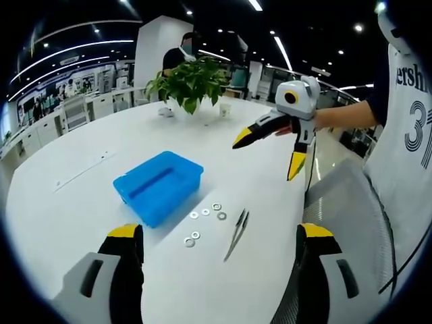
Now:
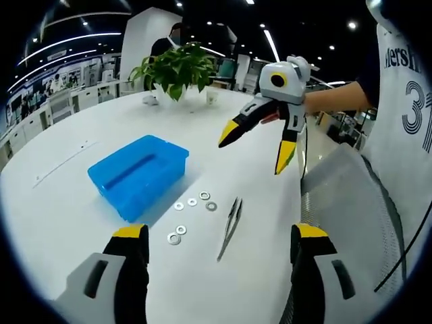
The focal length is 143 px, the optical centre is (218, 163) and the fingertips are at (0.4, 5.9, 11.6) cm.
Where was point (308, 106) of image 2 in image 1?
[318, 122]
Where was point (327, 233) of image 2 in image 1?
[332, 233]
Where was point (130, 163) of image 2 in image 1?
[151, 175]
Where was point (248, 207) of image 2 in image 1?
[254, 218]
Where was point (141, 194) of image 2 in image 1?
[161, 204]
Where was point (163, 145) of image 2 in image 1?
[180, 161]
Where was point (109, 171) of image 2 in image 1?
[132, 182]
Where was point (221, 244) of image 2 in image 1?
[227, 248]
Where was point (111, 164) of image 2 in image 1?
[134, 176]
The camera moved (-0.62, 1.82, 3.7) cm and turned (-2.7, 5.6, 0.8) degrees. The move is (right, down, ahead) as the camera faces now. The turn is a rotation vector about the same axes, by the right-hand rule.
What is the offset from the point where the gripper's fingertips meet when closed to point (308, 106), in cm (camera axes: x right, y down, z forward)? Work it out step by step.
In image 1: (318, 122)
Lens distortion: too large to triangulate
Depth by eye ≈ 21.8 cm
Right of the camera ≈ 17.2 cm
Down from the camera ≈ -10.8 cm
Offset = (right, down, depth) - fingertips = (17.2, -10.8, 21.8) - (0.4, 5.9, 11.6) = (16.8, -16.7, 10.2) cm
Between the fingers? no
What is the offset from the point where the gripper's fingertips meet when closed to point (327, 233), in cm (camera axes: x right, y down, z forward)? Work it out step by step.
In image 1: (332, 233)
Lens distortion: too large to triangulate
Depth by eye ≈ 18.5 cm
Right of the camera ≈ 20.5 cm
Down from the camera ≈ 13.2 cm
Offset = (right, down, depth) - fingertips = (20.5, 13.2, 18.5) - (0.4, 5.9, 11.6) = (20.1, 7.3, 6.9) cm
Between the fingers? no
